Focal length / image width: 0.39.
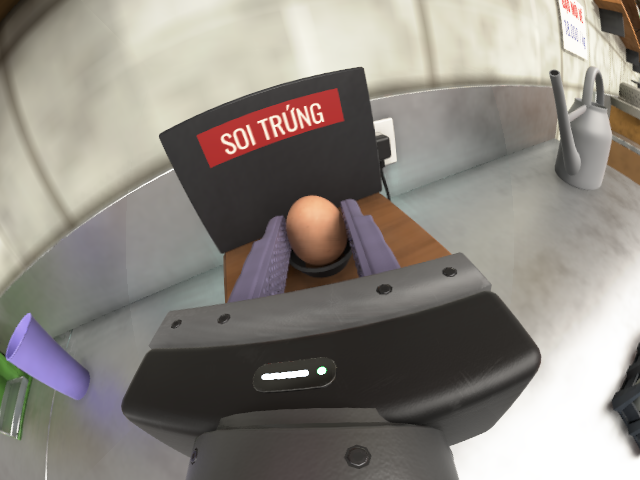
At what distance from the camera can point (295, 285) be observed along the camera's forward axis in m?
0.182

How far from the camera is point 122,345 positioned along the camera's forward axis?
32.2cm

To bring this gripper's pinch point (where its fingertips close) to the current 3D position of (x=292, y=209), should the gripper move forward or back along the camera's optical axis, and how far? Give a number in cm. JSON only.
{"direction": "back", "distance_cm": 2.5}

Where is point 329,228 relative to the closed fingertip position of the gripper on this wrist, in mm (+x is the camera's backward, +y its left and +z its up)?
(28, -10, -6)

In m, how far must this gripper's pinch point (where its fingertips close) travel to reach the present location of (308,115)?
0.089

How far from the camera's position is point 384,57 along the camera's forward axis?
1.098 ft

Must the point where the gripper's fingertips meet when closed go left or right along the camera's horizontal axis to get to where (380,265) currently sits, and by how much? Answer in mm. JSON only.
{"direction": "right", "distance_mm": 28}

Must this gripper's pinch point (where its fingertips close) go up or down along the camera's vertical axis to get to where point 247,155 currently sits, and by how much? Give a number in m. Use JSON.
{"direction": "up", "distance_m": 0.056}

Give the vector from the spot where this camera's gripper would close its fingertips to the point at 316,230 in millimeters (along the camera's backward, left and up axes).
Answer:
(31, -1, -7)

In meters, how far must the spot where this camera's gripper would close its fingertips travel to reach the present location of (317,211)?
0.032

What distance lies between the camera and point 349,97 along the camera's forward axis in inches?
7.35

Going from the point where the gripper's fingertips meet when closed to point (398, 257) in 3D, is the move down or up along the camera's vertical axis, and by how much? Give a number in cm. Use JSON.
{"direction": "down", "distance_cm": 2.6}

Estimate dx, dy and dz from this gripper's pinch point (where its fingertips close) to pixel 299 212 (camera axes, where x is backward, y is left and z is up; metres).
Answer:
(0.031, 0.009, 0.004)

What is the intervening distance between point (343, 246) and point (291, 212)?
0.044 metres

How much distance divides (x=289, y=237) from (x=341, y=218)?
0.038 m

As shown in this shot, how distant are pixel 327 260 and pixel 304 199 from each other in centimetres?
4.6

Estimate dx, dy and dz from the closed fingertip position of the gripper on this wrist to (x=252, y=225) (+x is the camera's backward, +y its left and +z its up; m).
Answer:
(-0.041, 0.060, 0.001)

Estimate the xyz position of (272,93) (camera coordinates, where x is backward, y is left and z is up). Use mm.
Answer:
(-167, 37, 114)

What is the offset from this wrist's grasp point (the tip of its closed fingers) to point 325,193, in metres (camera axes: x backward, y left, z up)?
(-0.048, -0.009, 0.031)

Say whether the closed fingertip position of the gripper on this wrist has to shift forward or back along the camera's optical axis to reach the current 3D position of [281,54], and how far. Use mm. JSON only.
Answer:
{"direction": "forward", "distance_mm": 107}
